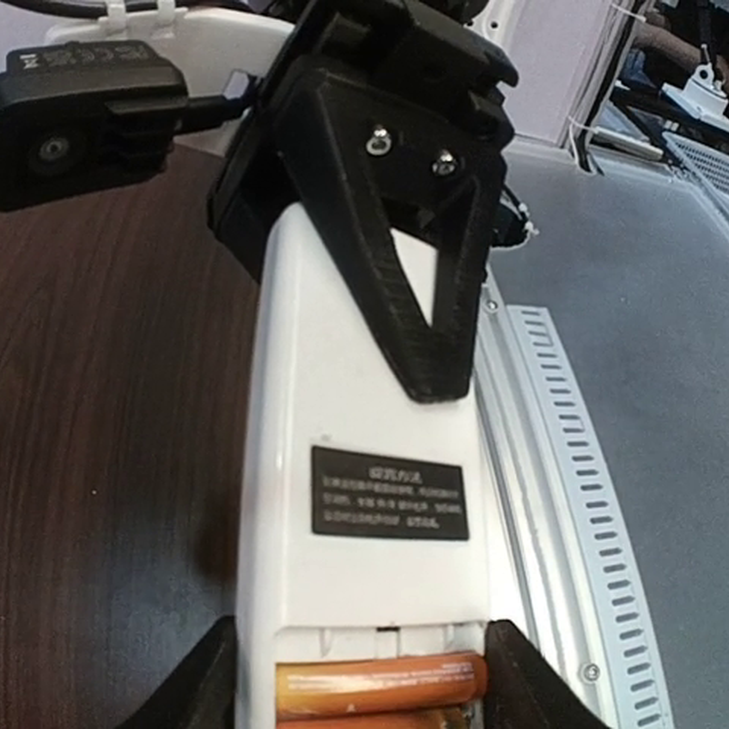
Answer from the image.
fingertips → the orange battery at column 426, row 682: 0.017m.
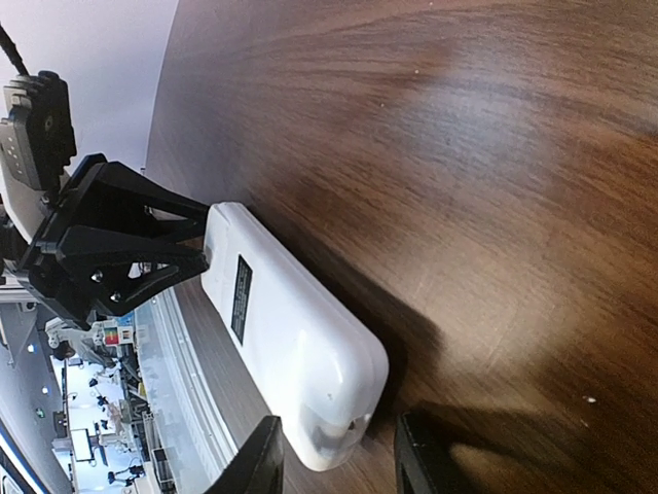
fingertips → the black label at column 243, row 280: 0.072m.
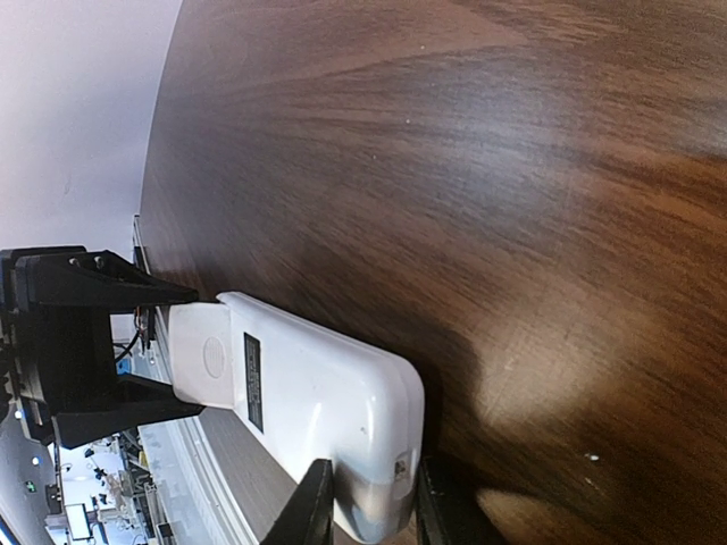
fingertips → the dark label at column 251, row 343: 0.067m.
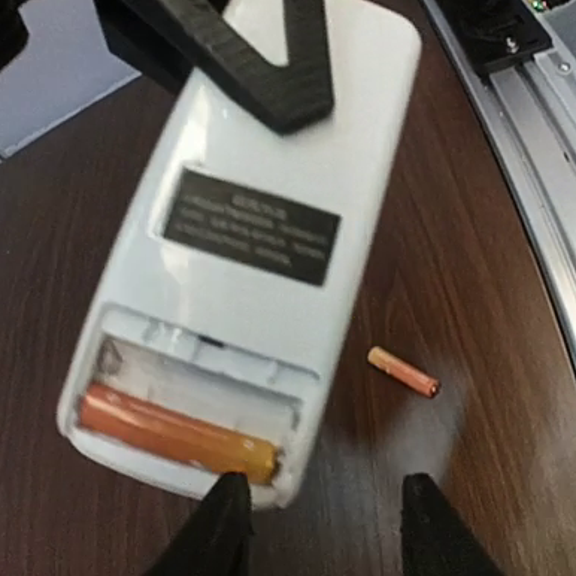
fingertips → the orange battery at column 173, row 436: 0.033m.
